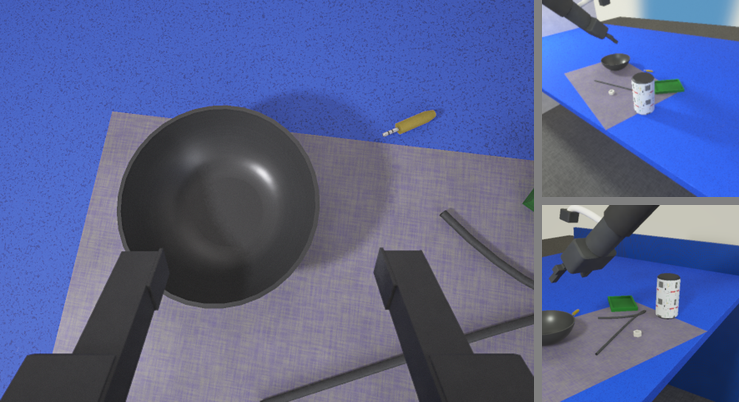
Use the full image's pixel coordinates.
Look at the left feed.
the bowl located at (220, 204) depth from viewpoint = 0.284 m.
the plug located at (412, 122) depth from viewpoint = 0.279 m.
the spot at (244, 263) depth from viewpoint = 0.268 m.
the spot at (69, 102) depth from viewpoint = 0.318 m.
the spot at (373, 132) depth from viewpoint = 0.290 m.
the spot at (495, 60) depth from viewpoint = 0.294 m.
